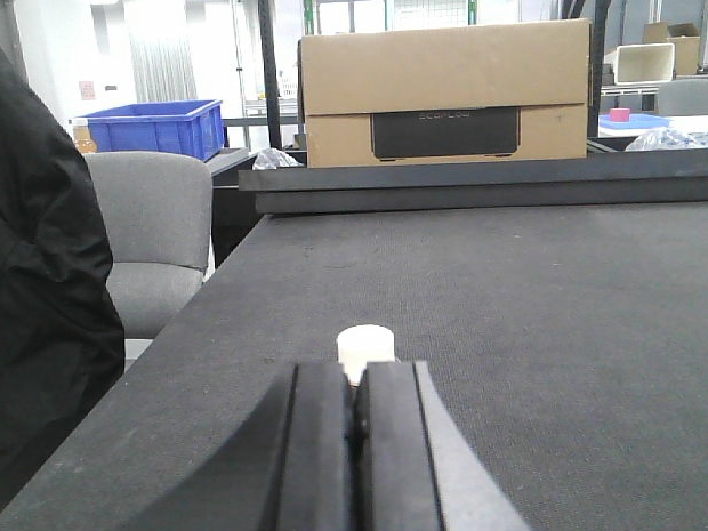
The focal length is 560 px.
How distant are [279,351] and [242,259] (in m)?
0.281

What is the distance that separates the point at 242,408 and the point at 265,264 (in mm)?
324

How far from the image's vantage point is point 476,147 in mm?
923

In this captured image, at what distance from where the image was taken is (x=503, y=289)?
0.612m

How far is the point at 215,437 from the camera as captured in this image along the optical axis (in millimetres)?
402

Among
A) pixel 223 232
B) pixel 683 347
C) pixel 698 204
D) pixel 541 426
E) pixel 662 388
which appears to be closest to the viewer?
pixel 541 426

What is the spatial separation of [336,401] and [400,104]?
0.868m

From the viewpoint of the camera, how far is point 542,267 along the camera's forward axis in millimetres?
667

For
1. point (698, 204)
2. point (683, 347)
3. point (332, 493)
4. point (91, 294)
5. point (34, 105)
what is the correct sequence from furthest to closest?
point (698, 204), point (91, 294), point (34, 105), point (683, 347), point (332, 493)

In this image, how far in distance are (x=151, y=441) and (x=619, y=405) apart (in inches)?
12.93

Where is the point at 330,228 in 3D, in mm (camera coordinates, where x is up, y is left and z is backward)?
(57, 36, -877)

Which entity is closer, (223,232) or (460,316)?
(460,316)

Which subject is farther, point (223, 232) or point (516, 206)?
point (223, 232)

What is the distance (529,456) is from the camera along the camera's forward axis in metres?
0.362

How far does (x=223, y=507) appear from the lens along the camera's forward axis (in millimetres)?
70

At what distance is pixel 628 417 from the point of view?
1.290ft

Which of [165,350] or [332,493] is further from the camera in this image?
[165,350]

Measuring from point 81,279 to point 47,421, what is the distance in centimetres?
18.0

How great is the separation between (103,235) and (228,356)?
343mm

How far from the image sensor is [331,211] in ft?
3.124

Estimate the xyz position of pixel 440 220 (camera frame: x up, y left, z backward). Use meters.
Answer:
(0.070, -0.135, -0.882)

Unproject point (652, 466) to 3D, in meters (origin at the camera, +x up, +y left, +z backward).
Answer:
(-0.119, -0.178, -0.348)

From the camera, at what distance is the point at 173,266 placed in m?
1.193
